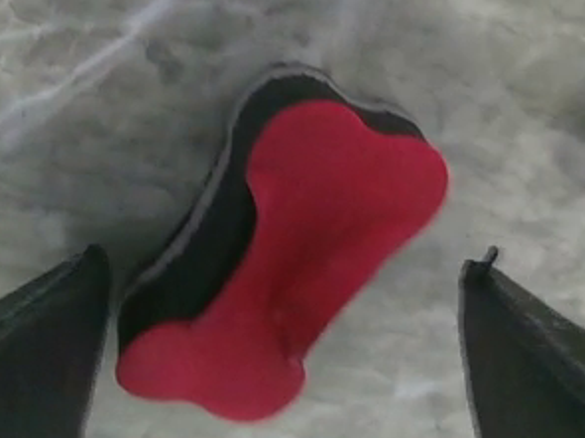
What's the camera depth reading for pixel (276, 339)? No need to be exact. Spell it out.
One hundred forty-six millimetres.
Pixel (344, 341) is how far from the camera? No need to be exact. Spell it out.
One hundred eighty-two millimetres.
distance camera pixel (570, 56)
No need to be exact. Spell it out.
One hundred forty-nine millimetres.
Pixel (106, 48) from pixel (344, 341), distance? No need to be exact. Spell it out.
Eighty-eight millimetres.
